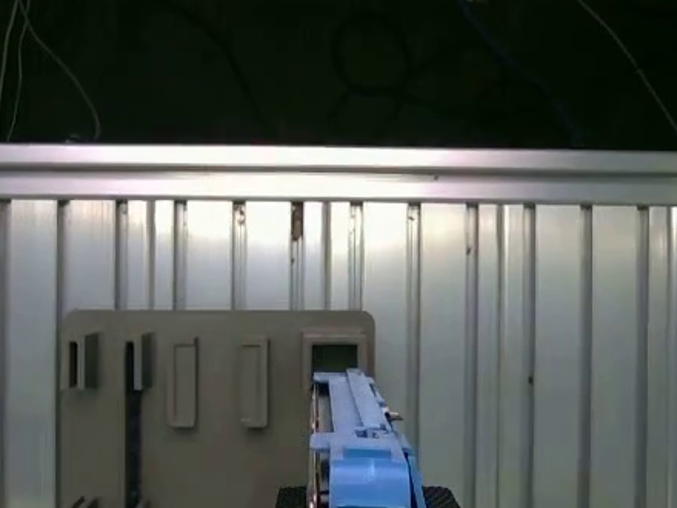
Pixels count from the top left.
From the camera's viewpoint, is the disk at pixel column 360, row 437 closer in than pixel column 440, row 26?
yes

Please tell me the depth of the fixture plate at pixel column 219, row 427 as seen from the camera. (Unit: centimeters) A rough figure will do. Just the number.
40

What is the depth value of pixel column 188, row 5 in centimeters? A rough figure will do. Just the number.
126

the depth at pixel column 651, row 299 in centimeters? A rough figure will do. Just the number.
43

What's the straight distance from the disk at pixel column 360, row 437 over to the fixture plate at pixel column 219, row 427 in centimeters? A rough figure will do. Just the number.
27

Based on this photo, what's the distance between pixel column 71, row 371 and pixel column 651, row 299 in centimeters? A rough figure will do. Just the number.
39

